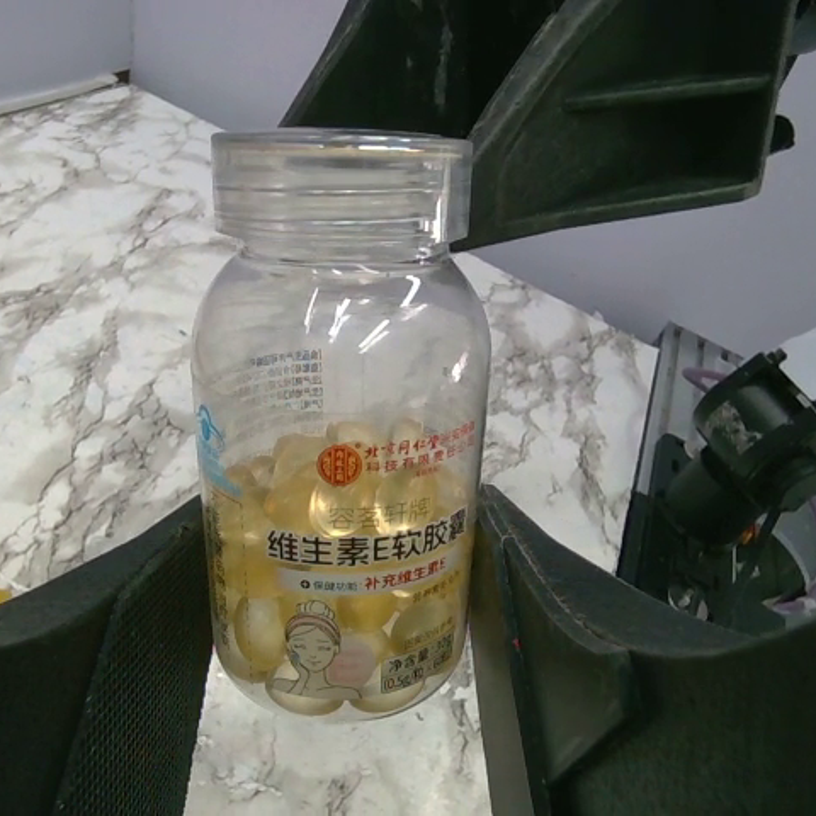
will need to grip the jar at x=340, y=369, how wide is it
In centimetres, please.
4.4 cm, roughly.
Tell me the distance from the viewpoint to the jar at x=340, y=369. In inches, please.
Maybe 3.6 in.
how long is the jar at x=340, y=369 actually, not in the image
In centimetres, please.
Somewhere around 9.1 cm.
